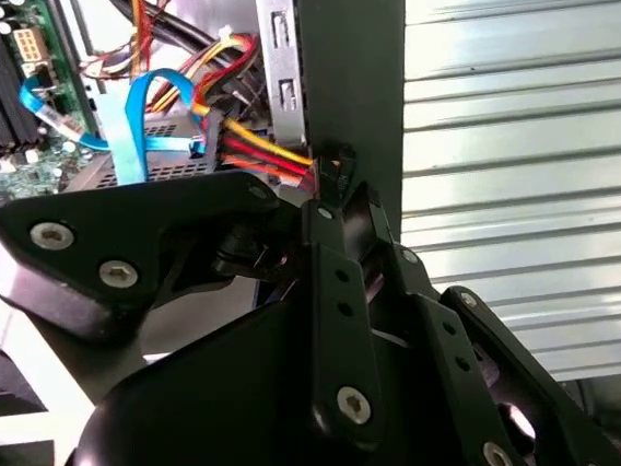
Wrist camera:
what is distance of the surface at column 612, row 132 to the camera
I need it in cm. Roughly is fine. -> About 36 cm from the camera.
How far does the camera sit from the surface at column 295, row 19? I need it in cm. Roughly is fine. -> That's 14 cm.
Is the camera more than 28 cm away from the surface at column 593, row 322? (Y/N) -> Y.
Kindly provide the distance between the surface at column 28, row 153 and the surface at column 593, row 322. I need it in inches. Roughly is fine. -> I get 22 in.
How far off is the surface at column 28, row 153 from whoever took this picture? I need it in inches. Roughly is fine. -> I'd say 11 in.
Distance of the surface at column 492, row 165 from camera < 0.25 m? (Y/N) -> N.
